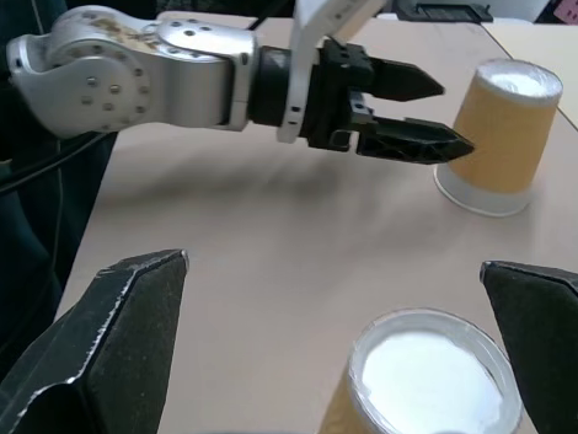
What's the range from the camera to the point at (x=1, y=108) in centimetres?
26.8

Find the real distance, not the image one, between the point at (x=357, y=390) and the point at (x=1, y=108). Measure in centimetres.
24.4

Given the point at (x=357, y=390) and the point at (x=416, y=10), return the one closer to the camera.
point at (x=357, y=390)

